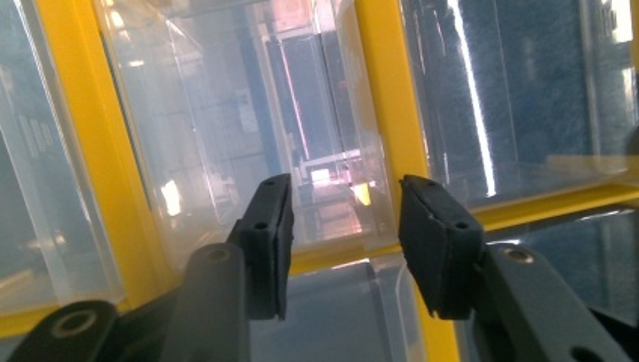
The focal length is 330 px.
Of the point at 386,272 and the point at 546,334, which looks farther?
the point at 386,272

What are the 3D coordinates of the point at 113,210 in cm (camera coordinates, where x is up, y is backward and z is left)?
(-1.0, -10.5, 6.6)

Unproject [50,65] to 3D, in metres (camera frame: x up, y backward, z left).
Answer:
(0.035, -0.099, 0.082)

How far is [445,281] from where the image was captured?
70 millimetres

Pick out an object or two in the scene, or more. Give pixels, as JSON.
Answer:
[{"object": "clear drawer", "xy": [249, 128]}]

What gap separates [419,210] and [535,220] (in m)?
0.060

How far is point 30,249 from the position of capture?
114mm

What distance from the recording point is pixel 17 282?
0.328 feet

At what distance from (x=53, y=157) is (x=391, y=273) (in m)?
0.111

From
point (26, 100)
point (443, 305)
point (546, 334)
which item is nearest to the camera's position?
point (546, 334)

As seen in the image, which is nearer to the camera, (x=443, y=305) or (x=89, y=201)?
(x=443, y=305)

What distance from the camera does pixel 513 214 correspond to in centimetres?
10.1

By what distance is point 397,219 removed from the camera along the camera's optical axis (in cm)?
9.4

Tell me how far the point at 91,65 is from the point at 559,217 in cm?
16.6

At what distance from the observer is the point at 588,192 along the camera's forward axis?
0.118m

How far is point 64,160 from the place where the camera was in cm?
10.1

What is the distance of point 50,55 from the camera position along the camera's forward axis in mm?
99

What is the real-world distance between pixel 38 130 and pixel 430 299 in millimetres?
122
